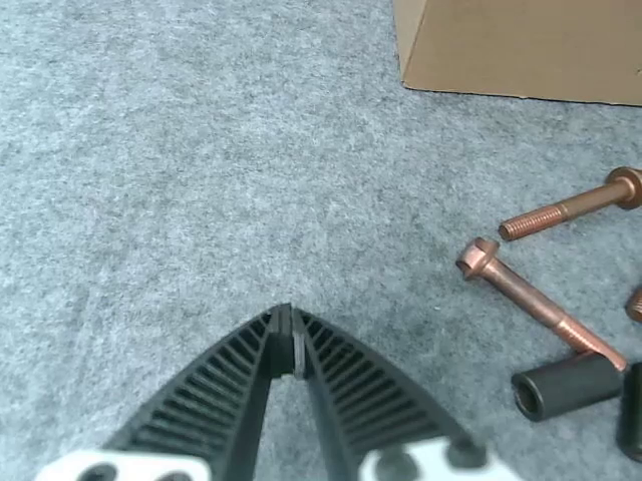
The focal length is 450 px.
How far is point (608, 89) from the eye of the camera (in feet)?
0.785

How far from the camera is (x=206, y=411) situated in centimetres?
8.8

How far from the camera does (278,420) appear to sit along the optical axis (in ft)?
0.537

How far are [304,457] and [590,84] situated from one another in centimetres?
22.9

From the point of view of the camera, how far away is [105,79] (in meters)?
0.230

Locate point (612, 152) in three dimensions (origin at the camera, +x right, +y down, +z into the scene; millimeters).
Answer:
(152, -46, 236)

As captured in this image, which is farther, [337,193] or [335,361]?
[337,193]

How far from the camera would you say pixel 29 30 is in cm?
24.3

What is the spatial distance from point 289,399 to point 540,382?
0.296 ft

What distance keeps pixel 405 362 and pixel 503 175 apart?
0.353ft

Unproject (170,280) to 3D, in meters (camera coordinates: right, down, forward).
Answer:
(-0.061, 0.016, 0.184)

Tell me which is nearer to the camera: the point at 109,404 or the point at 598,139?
the point at 109,404

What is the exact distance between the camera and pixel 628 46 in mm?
214

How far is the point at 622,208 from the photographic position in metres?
0.219

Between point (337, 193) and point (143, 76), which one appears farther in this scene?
point (143, 76)

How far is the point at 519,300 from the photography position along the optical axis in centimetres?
18.5

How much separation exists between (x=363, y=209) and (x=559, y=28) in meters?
0.121

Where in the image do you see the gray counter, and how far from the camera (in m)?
[151, 150], 0.212 m
